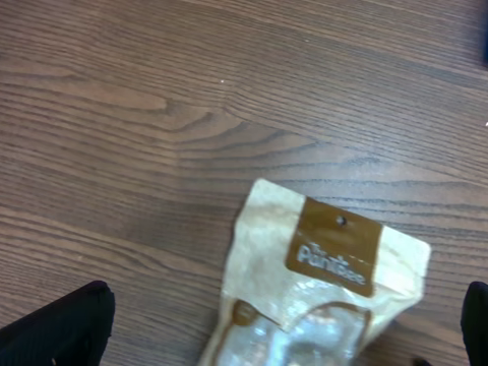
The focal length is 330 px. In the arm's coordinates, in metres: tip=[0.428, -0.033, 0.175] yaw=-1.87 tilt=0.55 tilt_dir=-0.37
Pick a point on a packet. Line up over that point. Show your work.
Packet: at (324, 275)
Spot straight below the gripper: (273, 244)
Offset right in the image ≈ 0.043 m
Offset up in the image ≈ -0.023 m
Image right, in the arm's axes = (cos(yaw), sin(yaw)) = (cos(-1.87), sin(-1.87)) = (-0.295, -0.956)
Image up, in the arm's axes = (-sin(yaw), cos(yaw)) = (0.956, -0.295)
Move = offset right · image right + offset up · image up = 0.043 · (-0.295, -0.956) + (-0.023) · (0.956, -0.295) = (-0.035, -0.034) m
Goal = tip + move = (0.428, -0.033) + (-0.035, -0.034) = (0.393, -0.067) m
Length of the move = √((-0.035)² + (-0.034)²) = 0.049 m
Lined up to begin with (within 0.02 m)? 0.049 ≥ 0.02, so no
